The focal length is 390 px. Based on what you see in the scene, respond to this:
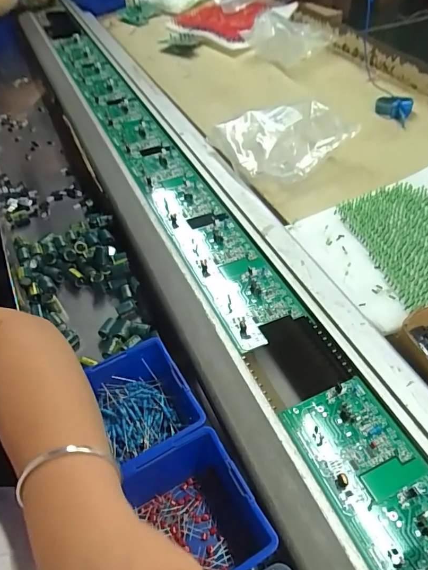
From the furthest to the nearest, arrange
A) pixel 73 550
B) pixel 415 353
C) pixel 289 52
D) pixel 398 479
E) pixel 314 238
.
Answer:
pixel 289 52
pixel 314 238
pixel 415 353
pixel 398 479
pixel 73 550

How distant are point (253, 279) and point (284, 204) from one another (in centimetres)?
18.5

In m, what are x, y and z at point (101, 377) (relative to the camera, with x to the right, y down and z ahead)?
(-0.116, 0.100, 0.412)

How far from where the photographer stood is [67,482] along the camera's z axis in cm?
21.8

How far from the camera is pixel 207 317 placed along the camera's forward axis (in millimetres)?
446

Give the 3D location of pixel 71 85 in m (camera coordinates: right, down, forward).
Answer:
(-0.305, -0.426, 0.974)

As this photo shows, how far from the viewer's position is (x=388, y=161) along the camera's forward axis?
0.679 metres

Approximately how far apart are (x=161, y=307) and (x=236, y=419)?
0.189m

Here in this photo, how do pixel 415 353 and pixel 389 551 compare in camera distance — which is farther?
pixel 415 353

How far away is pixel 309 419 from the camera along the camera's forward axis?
0.354 m

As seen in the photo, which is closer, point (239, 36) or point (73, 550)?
point (73, 550)

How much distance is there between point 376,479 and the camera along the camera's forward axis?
0.309m

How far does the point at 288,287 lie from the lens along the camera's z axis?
48.0 centimetres

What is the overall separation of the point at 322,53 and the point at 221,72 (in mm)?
226

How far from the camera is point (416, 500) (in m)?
0.292

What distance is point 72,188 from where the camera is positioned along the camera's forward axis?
774 mm

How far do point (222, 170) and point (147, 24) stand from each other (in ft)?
2.963

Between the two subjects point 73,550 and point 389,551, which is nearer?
point 73,550

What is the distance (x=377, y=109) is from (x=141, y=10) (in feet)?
3.021

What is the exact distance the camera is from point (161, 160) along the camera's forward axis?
724 mm

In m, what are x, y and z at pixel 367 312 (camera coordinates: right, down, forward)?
(0.175, 0.033, 0.434)

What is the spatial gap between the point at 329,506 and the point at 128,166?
612mm

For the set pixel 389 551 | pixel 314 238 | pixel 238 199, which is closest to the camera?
pixel 389 551
